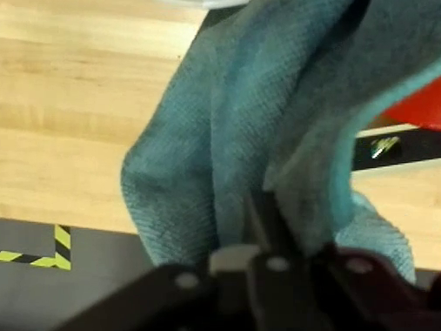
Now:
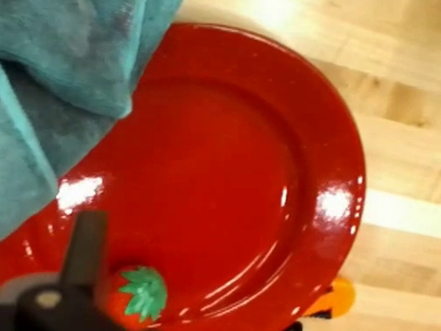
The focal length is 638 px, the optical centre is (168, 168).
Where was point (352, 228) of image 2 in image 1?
out of view
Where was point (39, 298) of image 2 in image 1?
on the gripper
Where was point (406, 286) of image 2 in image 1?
out of view
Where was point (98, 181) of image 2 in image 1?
out of view
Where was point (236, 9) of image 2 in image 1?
out of view
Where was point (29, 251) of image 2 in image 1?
out of view
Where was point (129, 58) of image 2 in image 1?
out of view
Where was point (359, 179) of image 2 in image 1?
out of view
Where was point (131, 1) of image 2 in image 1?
out of view
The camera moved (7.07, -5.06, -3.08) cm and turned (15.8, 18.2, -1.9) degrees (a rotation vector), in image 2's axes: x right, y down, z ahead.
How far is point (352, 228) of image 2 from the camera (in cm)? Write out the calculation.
In image 1: out of view, so can't triangulate
Estimated depth ≈ 42.9 cm
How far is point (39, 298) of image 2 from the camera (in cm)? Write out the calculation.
In image 1: it moves with the camera, so can't triangulate
Estimated depth ≈ 11.2 cm
